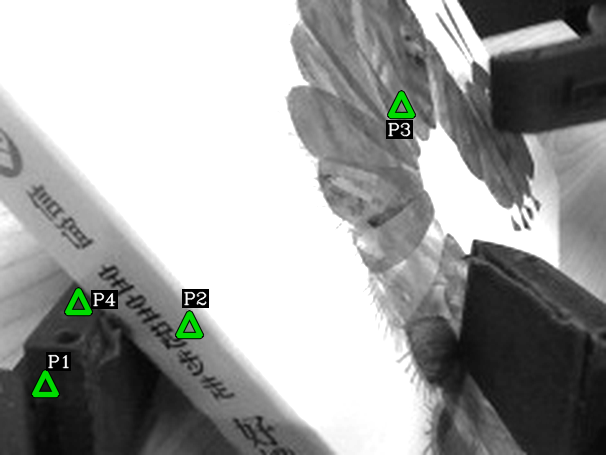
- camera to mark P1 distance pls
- 2.4 in
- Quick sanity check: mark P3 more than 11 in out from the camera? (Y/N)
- N
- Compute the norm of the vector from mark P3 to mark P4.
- 3.2 in
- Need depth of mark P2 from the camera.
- 2.5 in
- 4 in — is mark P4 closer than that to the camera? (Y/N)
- Y
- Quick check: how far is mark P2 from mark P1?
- 0.7 in
